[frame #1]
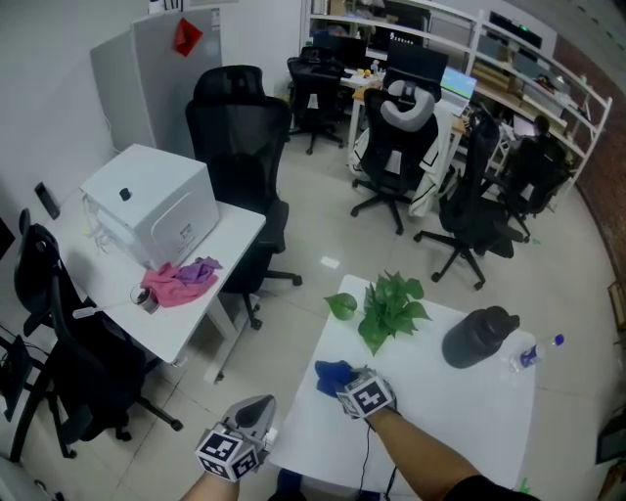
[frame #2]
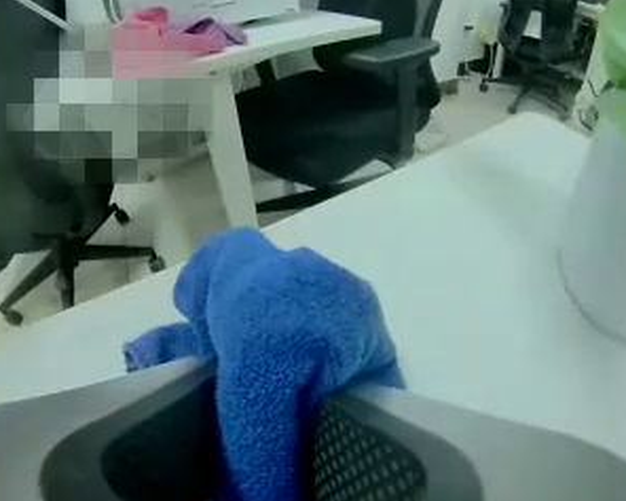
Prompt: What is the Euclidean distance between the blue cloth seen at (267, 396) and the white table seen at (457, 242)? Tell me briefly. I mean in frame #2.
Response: About 12.7 cm apart.

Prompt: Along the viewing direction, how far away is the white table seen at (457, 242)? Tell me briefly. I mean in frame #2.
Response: It's about 16.5 cm away.

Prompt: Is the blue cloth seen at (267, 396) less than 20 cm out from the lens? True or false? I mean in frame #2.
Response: True.

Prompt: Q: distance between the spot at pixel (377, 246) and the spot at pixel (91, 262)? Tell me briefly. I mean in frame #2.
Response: I get 132.4 cm.

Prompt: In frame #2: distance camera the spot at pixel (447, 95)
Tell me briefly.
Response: Close to 207.6 cm.

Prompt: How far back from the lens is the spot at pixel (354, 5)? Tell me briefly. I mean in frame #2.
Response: That's 79.7 cm.

